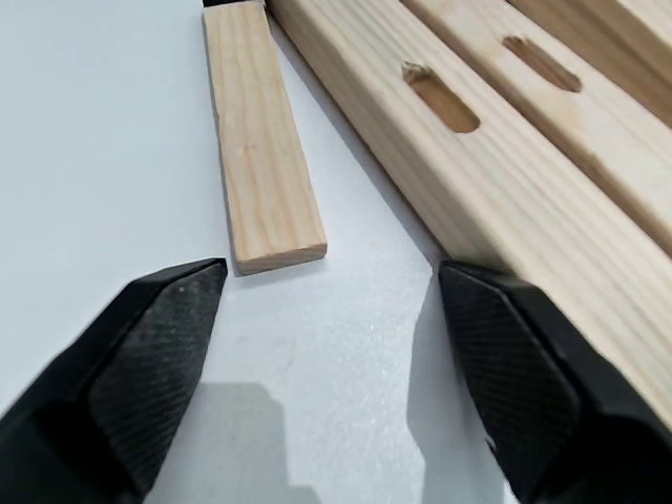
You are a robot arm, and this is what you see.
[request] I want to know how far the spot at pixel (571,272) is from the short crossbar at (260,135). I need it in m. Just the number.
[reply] 0.104
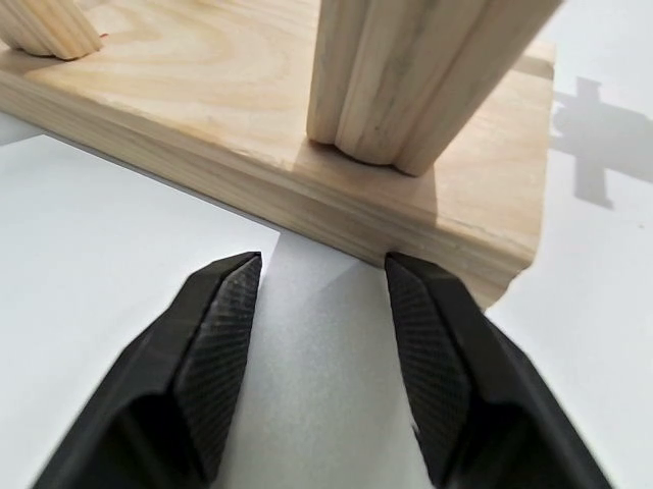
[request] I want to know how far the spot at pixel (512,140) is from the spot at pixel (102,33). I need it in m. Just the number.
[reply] 0.174
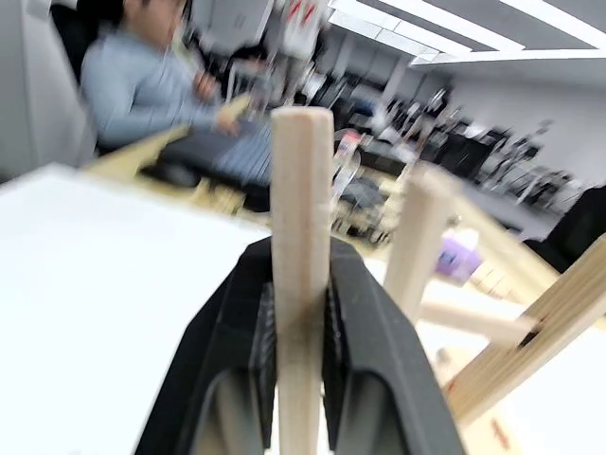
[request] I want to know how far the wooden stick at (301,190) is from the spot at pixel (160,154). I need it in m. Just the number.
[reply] 0.605
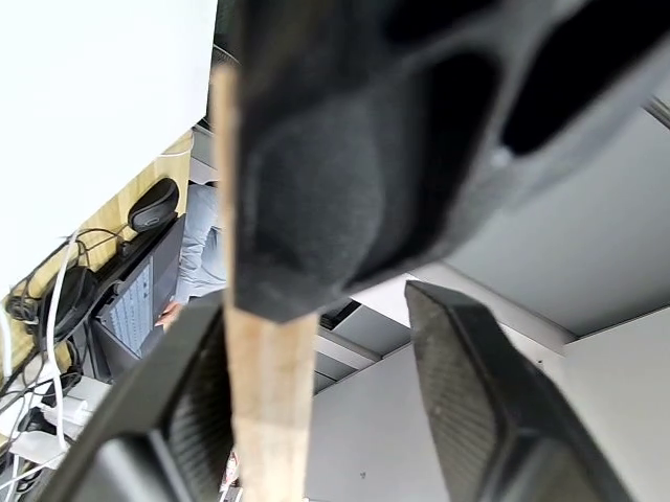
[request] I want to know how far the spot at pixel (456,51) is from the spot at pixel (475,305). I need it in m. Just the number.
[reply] 0.053
